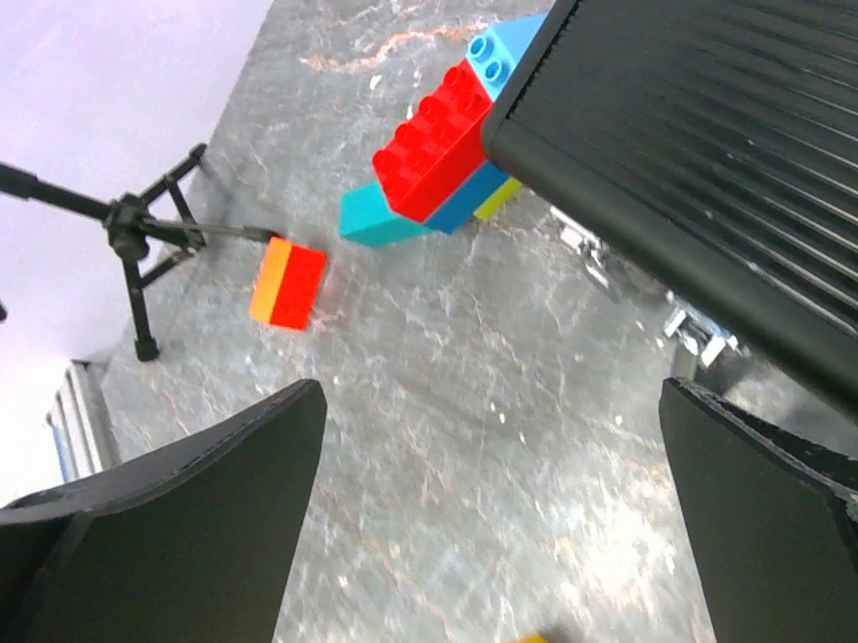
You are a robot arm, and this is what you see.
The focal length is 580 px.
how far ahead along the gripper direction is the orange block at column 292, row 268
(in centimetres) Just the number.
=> 16.1
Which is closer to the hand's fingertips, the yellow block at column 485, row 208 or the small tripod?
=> yellow block
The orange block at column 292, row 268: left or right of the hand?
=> left
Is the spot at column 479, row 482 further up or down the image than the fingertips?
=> down
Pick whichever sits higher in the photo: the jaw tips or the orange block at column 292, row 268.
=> the orange block at column 292, row 268
